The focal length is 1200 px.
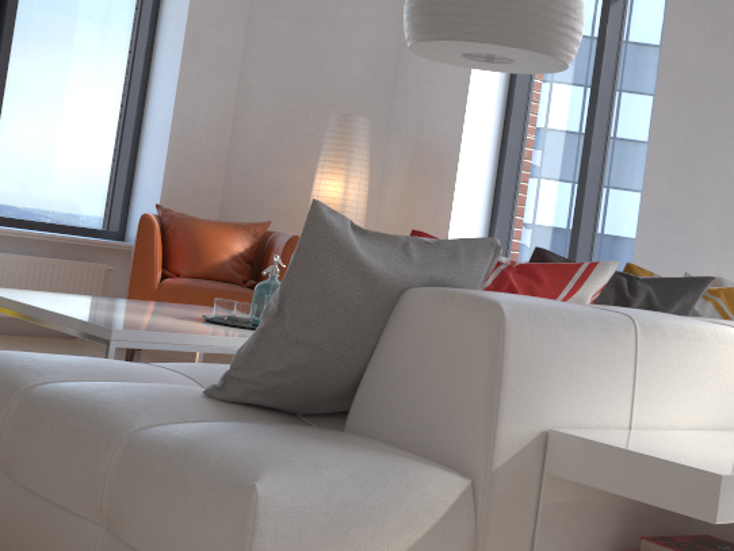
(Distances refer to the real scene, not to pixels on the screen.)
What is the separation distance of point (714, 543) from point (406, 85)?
5.34 metres

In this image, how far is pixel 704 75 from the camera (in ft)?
19.4

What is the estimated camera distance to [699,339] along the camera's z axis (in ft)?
8.47

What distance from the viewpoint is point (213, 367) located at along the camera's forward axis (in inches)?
117

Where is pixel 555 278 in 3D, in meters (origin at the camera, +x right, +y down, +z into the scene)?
(0.42, 0.00, 2.72)

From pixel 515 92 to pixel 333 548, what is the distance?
5.64 m

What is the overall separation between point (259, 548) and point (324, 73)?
5982 millimetres

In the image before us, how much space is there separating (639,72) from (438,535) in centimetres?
513

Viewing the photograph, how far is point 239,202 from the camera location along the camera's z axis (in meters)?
7.60

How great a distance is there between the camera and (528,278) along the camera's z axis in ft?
8.84

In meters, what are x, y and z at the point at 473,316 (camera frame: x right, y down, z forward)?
(0.19, 0.07, 2.21)

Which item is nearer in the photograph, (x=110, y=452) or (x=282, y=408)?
(x=110, y=452)

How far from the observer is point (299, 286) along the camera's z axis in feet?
7.54

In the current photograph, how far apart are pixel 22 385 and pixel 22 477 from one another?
8.4 inches

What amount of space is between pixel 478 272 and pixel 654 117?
389 centimetres

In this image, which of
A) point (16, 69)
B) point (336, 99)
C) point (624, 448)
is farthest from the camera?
point (336, 99)

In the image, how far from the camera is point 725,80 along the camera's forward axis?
5.82m

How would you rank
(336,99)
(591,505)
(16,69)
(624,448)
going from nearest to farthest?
(624,448) → (591,505) → (16,69) → (336,99)

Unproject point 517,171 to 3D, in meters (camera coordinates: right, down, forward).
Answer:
(0.92, -0.64, 7.34)

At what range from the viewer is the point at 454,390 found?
2.22 meters

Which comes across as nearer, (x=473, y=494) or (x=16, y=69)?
(x=473, y=494)

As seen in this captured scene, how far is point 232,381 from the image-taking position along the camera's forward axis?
240 centimetres

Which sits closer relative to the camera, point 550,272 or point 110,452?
point 110,452
